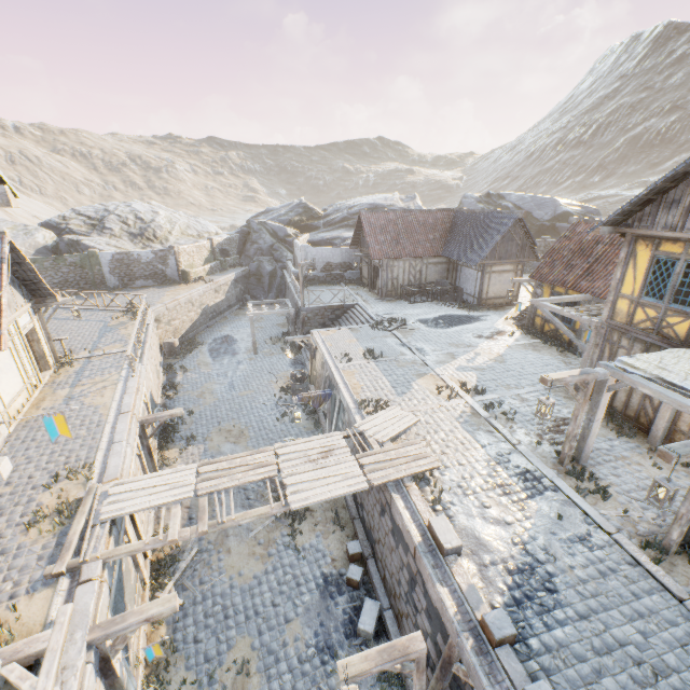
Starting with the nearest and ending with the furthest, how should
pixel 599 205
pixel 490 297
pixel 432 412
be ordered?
pixel 432 412
pixel 490 297
pixel 599 205

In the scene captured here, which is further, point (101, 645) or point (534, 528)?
point (534, 528)

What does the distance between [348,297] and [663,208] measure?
18.7m

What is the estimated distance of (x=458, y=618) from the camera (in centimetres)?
621

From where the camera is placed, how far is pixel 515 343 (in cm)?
1769

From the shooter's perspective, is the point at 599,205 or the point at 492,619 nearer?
the point at 492,619

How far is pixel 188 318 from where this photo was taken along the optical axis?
27234 millimetres

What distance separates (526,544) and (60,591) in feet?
31.2

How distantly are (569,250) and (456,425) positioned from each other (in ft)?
39.7

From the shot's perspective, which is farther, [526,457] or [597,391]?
[526,457]

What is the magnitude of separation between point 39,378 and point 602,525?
19.4 m

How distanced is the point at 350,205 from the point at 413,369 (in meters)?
34.9

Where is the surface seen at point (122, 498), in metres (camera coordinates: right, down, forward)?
(-5.44, 3.76, 8.44)

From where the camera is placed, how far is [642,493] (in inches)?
346

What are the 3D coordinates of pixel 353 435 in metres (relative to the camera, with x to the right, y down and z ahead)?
(0.26, 2.85, 10.91)

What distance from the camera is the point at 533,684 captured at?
16.6 feet

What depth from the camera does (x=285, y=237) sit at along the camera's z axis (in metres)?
37.8

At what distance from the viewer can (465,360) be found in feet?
52.3

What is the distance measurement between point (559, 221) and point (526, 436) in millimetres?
33161

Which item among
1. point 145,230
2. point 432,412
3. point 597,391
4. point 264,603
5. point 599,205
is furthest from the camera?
point 599,205

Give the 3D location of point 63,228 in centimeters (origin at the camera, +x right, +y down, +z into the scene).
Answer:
(-2656, -1102, 3250)

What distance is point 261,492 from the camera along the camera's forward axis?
13.1 meters

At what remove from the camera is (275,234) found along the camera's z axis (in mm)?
37906
